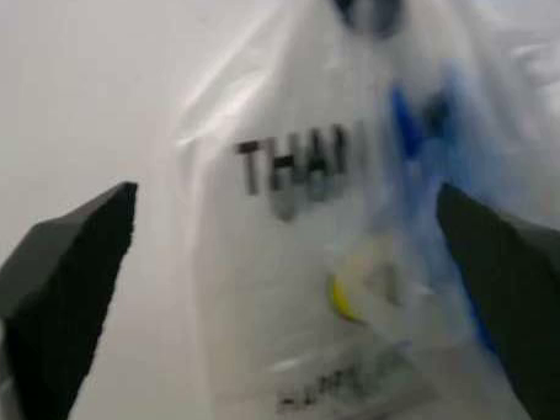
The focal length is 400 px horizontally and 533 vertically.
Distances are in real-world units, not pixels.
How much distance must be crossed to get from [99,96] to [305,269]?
0.176m

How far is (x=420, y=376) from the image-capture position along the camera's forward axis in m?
0.337

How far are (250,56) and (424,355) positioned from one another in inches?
8.92

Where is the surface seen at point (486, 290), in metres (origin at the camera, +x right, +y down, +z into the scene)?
(0.054, 0.016, 0.109)

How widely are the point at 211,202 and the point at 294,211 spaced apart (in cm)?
6.2

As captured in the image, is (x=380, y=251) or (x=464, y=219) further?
(x=380, y=251)

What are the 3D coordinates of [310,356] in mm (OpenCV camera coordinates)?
(23, 84, 311)

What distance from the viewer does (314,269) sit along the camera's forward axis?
308mm

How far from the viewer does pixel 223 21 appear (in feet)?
0.973

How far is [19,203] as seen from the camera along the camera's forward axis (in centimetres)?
26.3

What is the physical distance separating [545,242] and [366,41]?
0.763ft

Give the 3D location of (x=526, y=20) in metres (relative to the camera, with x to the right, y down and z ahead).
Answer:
(0.195, -0.113, 0.328)

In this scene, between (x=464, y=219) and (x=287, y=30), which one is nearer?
(x=464, y=219)

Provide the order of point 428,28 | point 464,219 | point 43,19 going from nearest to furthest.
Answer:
point 464,219 → point 43,19 → point 428,28

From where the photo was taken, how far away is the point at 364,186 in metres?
0.316

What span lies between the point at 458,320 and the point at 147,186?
257 millimetres

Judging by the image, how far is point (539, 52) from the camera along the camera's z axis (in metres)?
0.327

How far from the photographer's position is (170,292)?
307 millimetres

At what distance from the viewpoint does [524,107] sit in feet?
1.057

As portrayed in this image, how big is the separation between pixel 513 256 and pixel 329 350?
228mm

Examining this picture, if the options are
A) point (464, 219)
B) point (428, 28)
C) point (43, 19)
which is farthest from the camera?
point (428, 28)

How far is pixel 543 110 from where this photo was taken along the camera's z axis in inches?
12.76

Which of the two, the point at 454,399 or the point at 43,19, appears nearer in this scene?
the point at 43,19
